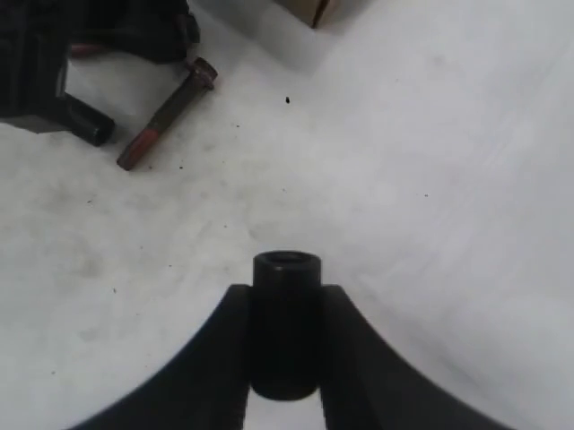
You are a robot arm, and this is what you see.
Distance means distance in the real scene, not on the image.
The vector from the point at 292,234 to the point at 266,227 has a length of 1.5 cm.
The z-distance from the camera to the point at 111,312 is 23.6 cm.
The camera depth at the point at 360,84 is 26.4 cm.
From the lens, the point at 429,336 is about 24.7 cm away.
From the viewpoint of this photo, the point at 414,61 is 26.8 cm away.
